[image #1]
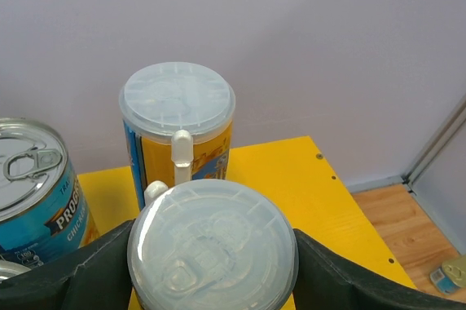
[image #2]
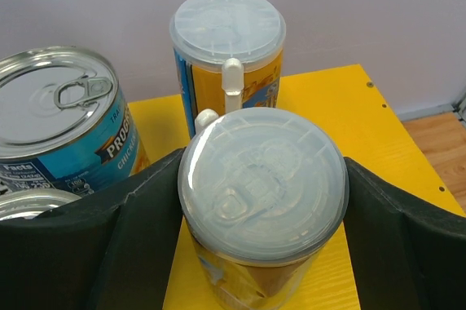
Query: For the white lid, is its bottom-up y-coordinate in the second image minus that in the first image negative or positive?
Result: Positive.
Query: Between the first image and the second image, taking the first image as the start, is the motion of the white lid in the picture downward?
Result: No.
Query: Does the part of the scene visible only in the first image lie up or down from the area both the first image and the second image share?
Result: Up.
